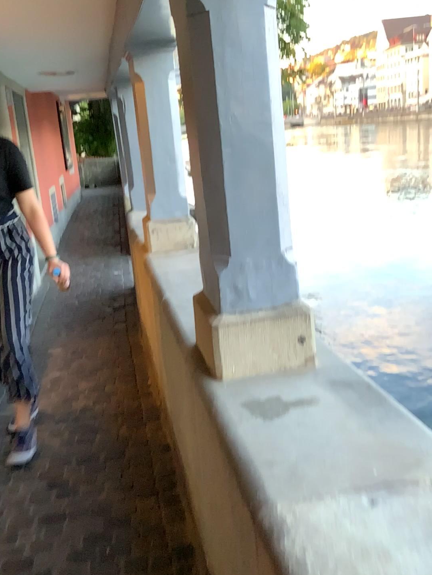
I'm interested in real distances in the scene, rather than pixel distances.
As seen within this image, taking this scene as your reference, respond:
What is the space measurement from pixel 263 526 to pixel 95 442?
199 cm

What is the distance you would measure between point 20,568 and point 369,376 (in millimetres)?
1319

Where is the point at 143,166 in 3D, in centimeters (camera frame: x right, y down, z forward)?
(-41, -70, 366)

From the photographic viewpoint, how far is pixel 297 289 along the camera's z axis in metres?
1.97

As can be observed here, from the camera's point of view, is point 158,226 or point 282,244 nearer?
point 282,244

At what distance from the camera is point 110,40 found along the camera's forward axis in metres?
4.31

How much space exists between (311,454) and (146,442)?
1765mm

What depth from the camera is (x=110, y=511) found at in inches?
95.4

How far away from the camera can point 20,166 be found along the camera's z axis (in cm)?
286

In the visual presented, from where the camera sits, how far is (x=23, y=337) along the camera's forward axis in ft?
9.38

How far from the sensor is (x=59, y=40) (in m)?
4.18

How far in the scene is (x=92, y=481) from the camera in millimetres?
2648

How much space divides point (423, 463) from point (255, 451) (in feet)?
1.09

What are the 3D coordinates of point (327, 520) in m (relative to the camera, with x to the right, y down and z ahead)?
(0.19, 0.40, 1.11)

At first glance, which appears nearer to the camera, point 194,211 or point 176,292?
point 194,211

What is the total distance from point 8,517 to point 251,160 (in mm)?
1664

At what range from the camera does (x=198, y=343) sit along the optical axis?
6.46ft

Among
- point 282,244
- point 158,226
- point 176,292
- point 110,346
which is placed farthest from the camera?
point 110,346

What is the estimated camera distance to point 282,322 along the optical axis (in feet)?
5.66

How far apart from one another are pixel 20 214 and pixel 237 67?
1.64 metres

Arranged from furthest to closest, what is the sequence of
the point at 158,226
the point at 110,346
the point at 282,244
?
1. the point at 110,346
2. the point at 158,226
3. the point at 282,244

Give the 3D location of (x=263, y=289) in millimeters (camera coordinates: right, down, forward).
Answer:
(127, 5, 1707)
